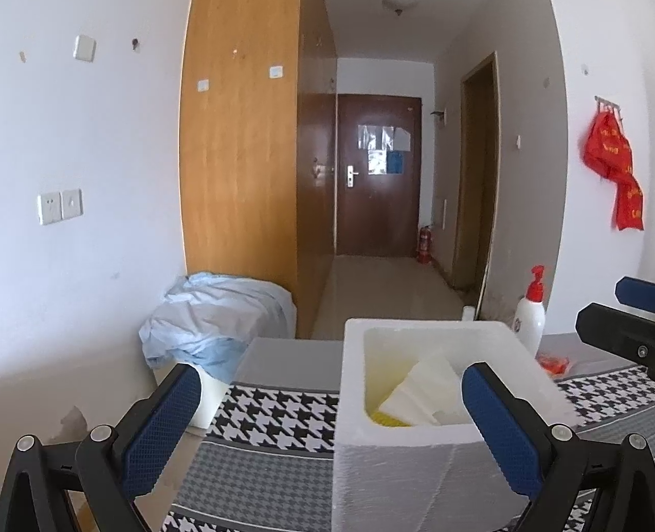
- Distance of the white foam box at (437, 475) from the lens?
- 17 centimetres
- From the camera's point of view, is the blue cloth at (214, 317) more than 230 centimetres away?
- No
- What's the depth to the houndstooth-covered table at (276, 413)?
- 40 centimetres
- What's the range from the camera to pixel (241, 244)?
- 148 centimetres
